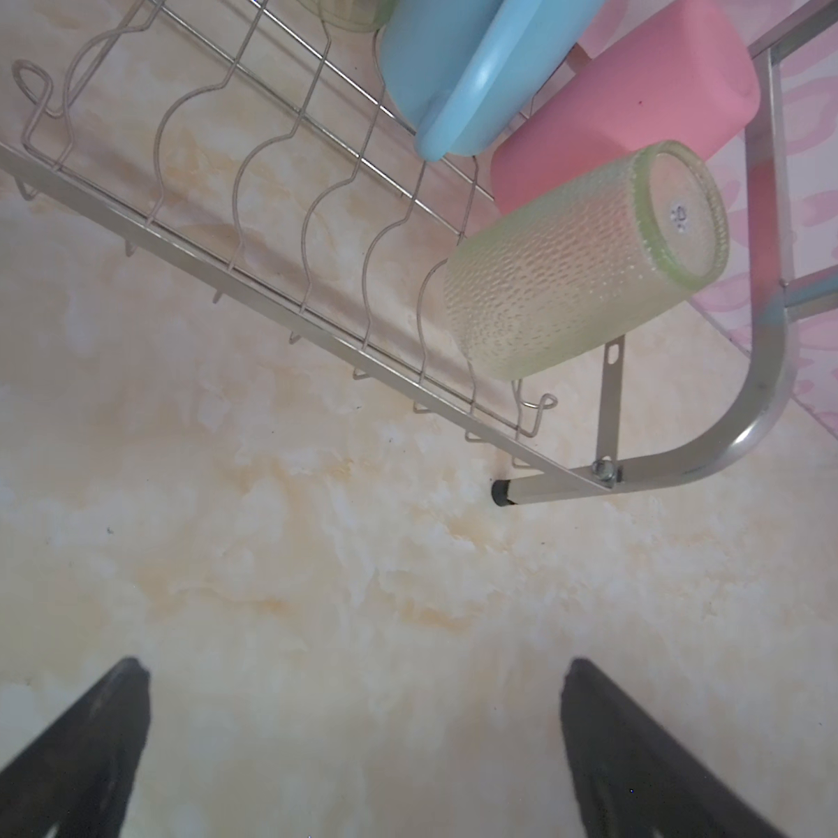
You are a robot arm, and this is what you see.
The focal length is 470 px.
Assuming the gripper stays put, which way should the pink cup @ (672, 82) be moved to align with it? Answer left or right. left
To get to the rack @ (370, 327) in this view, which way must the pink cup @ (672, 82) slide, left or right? left
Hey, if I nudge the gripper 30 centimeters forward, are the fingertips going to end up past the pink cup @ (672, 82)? yes
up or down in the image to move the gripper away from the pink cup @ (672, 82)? down
